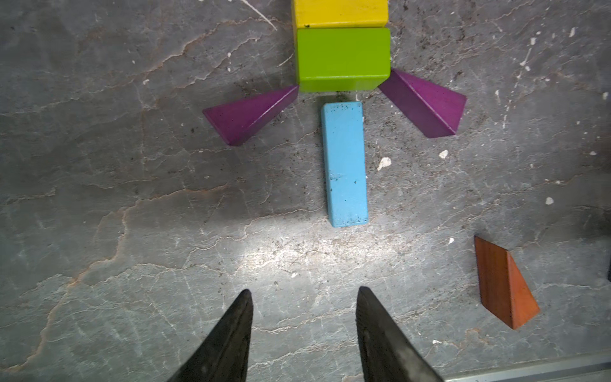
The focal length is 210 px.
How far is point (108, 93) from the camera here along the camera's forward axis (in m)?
0.153

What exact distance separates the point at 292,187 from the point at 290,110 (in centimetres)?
5.6

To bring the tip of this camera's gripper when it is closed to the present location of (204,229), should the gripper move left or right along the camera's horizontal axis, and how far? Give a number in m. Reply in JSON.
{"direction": "left", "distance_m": 0.079}

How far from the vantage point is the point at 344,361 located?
0.190m

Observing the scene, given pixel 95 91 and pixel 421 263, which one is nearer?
pixel 95 91

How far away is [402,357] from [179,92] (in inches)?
7.41

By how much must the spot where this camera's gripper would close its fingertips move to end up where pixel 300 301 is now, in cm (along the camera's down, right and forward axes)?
(4.4, -0.3, 8.5)

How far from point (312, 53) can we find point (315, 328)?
0.200 meters

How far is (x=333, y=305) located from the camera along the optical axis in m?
0.184

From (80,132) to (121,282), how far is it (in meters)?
0.109

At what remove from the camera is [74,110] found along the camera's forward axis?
5.98 inches

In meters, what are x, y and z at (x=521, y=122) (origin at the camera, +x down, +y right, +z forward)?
(-0.048, 0.186, 0.182)

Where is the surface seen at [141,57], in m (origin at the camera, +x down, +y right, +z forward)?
(-0.084, -0.117, 0.152)

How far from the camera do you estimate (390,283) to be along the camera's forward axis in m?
0.186

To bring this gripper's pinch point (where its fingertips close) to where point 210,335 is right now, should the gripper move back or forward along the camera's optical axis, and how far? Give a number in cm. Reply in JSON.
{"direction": "back", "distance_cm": 2.6}

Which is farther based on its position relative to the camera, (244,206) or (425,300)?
(425,300)

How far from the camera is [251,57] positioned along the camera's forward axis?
15.8 cm

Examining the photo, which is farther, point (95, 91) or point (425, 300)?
point (425, 300)

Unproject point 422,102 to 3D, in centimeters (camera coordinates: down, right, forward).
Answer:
(-5.2, 8.2, 14.7)

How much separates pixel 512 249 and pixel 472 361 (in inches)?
4.20

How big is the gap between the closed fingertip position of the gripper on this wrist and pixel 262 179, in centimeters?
9.6

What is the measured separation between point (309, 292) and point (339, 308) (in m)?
0.030

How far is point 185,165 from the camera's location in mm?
162

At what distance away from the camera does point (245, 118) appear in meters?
0.135

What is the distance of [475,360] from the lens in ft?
0.664
